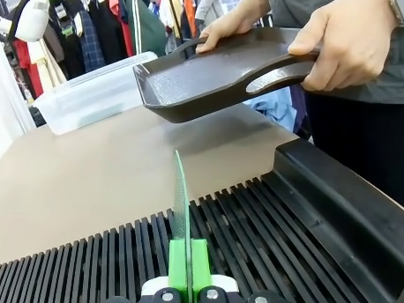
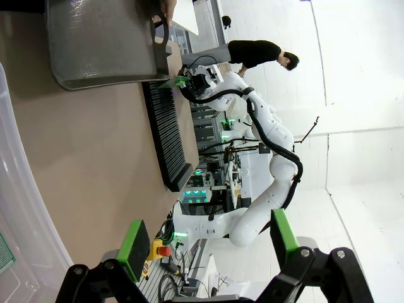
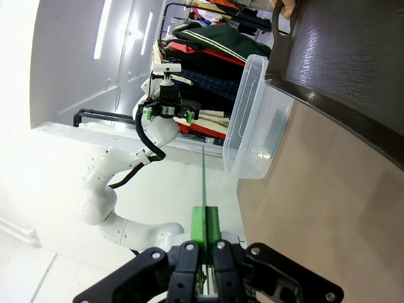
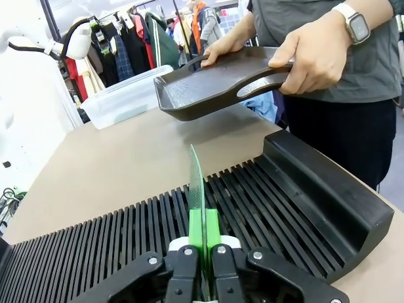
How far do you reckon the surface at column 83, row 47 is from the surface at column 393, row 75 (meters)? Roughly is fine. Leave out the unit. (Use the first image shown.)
1.77
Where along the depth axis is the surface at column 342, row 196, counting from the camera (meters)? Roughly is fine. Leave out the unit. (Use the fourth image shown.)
0.16
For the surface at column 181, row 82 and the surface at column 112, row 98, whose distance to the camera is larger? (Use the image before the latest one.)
surface at column 112, row 98
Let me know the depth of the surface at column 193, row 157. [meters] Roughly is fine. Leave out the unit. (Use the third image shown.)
1.98
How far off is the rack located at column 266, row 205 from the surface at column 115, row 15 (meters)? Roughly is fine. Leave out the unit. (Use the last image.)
0.82
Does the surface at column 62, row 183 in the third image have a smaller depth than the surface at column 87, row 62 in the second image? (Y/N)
N.
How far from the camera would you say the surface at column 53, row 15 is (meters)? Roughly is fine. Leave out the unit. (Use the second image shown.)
0.23
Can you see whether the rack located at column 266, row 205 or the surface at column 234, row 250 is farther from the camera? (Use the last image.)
rack located at column 266, row 205
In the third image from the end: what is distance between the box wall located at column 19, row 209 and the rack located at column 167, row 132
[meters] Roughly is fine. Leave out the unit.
0.57
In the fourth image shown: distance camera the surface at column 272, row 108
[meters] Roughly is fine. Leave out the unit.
1.90
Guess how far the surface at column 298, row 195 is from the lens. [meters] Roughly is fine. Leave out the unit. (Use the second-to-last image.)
0.41
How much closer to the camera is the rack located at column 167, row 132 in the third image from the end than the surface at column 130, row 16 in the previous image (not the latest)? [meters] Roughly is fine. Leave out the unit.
2.74
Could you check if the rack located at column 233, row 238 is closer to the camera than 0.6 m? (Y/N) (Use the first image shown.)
Y.
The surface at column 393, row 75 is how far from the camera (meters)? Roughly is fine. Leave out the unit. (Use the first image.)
0.36
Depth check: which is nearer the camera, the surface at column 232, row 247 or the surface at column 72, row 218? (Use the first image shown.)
surface at column 232, row 247
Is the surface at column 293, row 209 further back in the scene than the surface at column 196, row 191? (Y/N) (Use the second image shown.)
Y.
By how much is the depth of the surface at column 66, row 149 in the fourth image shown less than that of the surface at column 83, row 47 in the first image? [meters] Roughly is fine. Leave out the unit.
1.07
